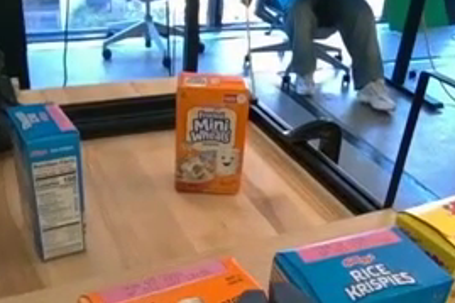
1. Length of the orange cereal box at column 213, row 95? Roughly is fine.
Around 127 millimetres.
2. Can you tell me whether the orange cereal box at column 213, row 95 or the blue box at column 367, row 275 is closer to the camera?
The blue box.
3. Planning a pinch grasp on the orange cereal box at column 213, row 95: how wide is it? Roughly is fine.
Around 70 millimetres.
